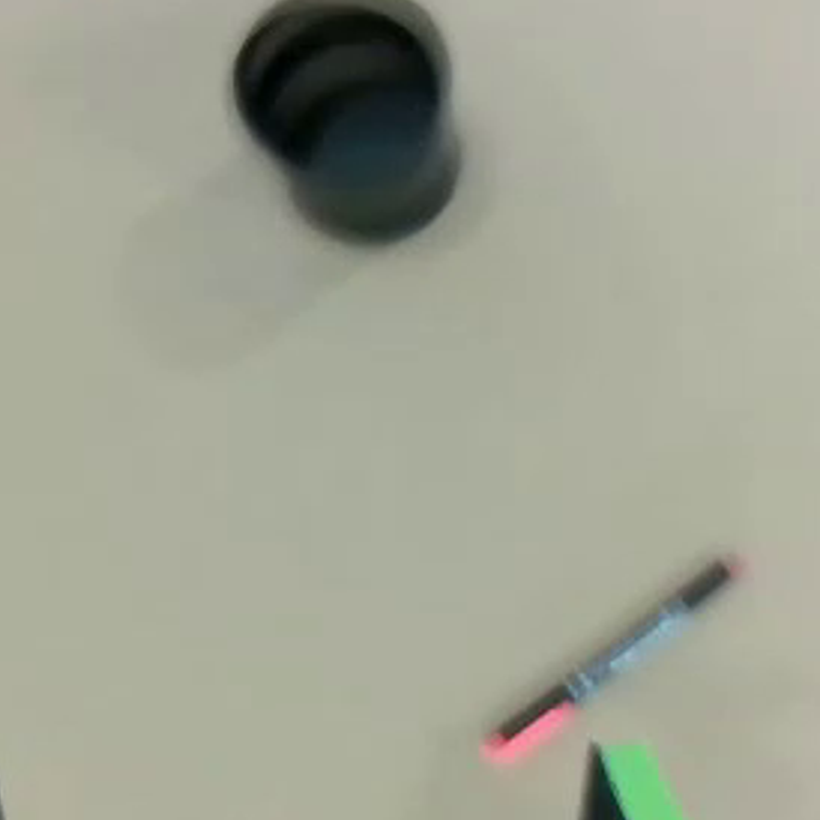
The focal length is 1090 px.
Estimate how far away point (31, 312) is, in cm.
51.1
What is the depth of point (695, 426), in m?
0.448
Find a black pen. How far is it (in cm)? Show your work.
Location: (665, 623)
Edges: (488, 758), (737, 567)
Span in pixels = √((737 − 488)² + (758 − 567)²) = 314 px
Actual span ≈ 13.4 cm
Depth = focal length × actual span / span in pixels = 1090 × 13.4 / 314 = 46.5 cm
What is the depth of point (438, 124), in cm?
38.5
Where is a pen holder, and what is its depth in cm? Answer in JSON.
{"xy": [345, 64], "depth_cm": 45.4}
